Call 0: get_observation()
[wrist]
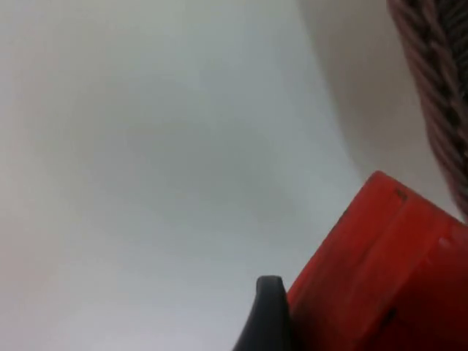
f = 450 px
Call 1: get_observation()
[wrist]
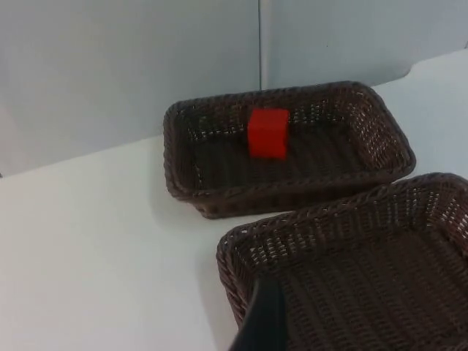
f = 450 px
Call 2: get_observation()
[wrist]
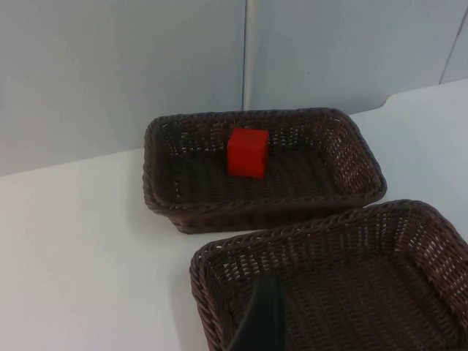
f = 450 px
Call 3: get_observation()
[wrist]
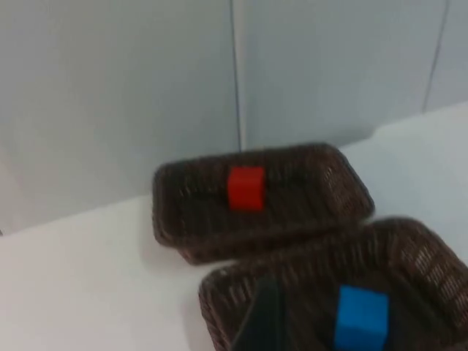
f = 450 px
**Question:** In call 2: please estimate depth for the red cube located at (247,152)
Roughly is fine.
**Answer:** Approximately 591 mm.

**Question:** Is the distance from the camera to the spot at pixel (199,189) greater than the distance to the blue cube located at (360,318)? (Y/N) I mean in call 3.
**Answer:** Y

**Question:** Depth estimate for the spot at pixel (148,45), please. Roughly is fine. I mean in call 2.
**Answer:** 579 mm.

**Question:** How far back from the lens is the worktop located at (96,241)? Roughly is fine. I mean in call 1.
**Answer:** The depth is 548 mm.

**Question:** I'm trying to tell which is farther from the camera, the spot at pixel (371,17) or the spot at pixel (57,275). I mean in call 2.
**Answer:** I think the spot at pixel (371,17).

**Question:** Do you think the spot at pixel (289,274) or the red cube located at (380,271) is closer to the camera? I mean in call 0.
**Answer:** It's the red cube located at (380,271).

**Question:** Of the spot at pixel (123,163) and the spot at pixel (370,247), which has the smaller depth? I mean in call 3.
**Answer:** The spot at pixel (370,247).

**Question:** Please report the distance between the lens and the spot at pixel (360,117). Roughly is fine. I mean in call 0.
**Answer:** Close to 246 mm.

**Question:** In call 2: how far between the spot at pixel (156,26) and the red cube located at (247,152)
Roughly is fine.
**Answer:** Looks like 194 mm.

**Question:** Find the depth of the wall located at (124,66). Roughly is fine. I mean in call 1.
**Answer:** Somewhere near 583 mm.

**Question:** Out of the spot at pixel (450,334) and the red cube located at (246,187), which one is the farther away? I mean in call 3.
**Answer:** My answer is the red cube located at (246,187).

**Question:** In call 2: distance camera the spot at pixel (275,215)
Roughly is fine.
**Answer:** Around 532 mm.

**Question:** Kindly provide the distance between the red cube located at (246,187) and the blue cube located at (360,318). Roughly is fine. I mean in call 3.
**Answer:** 254 mm

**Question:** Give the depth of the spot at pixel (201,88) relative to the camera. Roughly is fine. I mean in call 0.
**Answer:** 248 mm.

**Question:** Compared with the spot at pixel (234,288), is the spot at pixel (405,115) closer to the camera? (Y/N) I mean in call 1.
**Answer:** N

